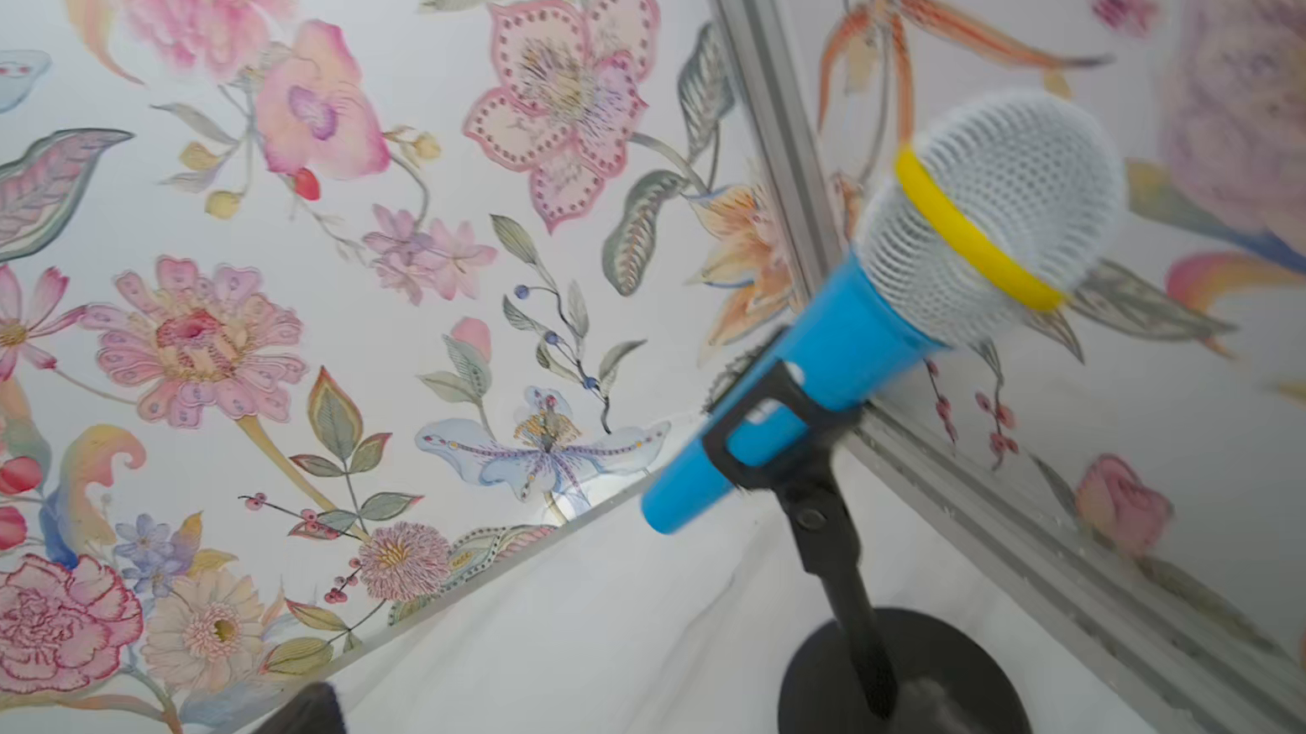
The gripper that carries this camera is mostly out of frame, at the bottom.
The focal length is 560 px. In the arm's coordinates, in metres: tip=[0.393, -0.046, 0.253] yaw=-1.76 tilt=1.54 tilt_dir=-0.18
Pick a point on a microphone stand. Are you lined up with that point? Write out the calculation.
Microphone stand: pixel (902, 728)
Spot straight below the gripper: below the picture
Gap right in the picture: about 0.044 m
Gap up in the picture: about 0.000 m
Picture right, in the arm's axes = (cos(yaw), sin(yaw)) = (cos(-1.76), sin(-1.76)) = (-0.188, -0.982)
Picture up, in the arm's axes = (-sin(yaw), cos(yaw)) = (0.982, -0.188)
Move = gap right * picture right + gap up * picture up = 0.044 * (-0.188, -0.982) + 0.000 * (0.982, -0.188) = (-0.008, -0.043) m
Target = tip + move = (0.393, -0.046) + (-0.008, -0.043) = (0.385, -0.089) m
Length of the move = sqrt((-0.008)^2 + (-0.043)^2) = 0.044 m
Lined up (within 0.02 m)? 0.044 >= 0.02, so no
